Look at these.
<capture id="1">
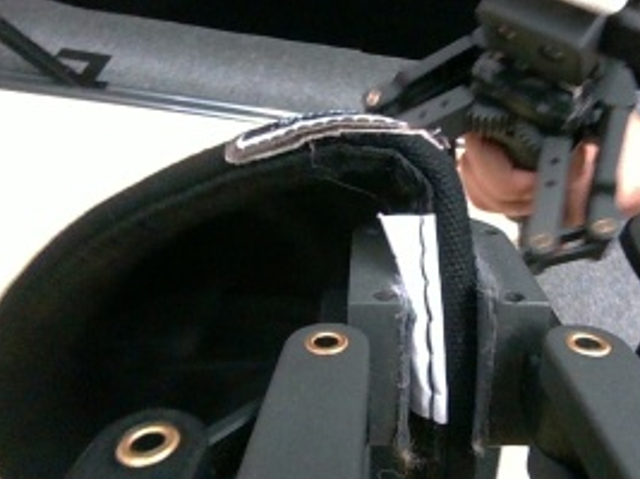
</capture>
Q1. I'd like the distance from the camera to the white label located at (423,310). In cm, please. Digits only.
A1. 8.4

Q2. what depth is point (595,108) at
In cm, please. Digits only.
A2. 19.6

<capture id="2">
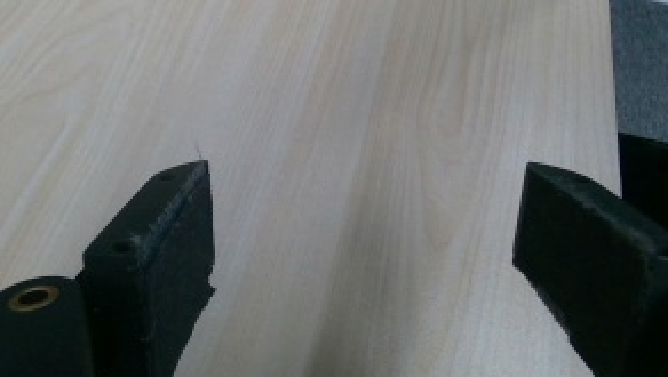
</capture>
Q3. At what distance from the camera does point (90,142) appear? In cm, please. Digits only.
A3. 20.2

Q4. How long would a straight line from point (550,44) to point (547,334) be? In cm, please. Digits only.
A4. 13.9

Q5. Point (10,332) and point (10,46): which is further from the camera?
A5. point (10,46)

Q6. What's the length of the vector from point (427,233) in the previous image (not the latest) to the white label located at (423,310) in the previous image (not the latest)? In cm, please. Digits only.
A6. 1.3

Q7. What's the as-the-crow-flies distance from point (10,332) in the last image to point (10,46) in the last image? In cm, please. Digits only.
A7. 21.5

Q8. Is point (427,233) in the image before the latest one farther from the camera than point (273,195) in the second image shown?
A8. Nope

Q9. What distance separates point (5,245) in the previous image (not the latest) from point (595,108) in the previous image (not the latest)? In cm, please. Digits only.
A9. 35.6

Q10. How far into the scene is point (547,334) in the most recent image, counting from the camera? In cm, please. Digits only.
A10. 17.5

